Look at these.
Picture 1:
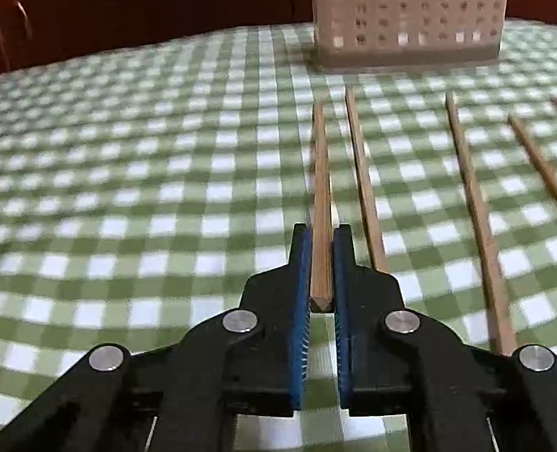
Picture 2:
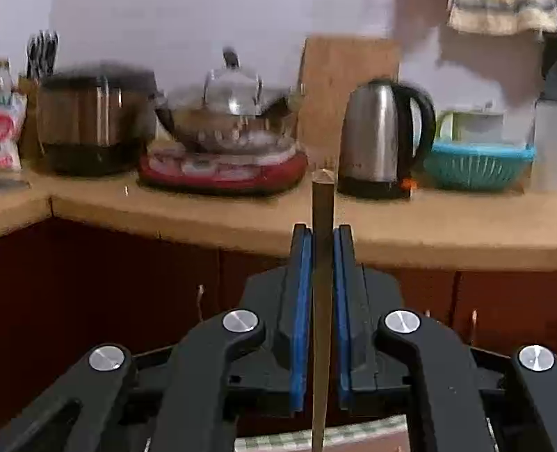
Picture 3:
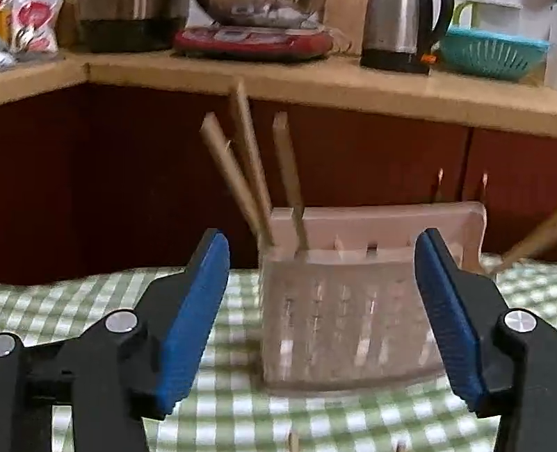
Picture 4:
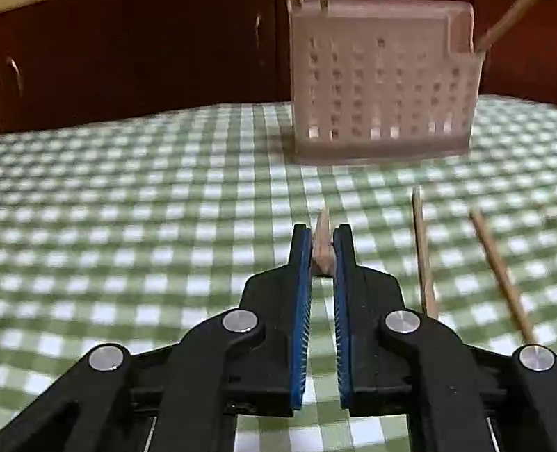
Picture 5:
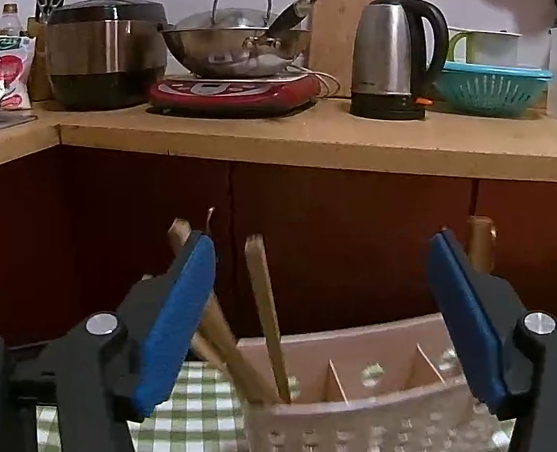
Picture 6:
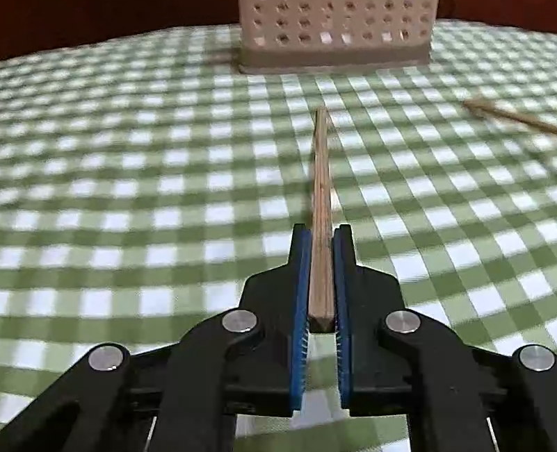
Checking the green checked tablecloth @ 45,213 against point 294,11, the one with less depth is the green checked tablecloth @ 45,213.
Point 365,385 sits 0.07 metres from the camera.
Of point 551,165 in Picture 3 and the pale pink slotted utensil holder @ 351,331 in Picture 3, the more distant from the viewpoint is point 551,165 in Picture 3.
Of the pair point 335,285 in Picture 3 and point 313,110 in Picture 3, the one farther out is point 313,110 in Picture 3.
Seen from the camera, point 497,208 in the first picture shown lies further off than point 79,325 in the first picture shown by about 0.03 metres.
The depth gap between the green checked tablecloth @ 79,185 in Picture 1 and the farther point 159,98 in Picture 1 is 0.09 metres.
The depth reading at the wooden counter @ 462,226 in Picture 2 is 0.64 metres.
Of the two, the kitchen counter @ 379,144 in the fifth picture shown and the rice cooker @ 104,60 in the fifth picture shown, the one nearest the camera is the kitchen counter.
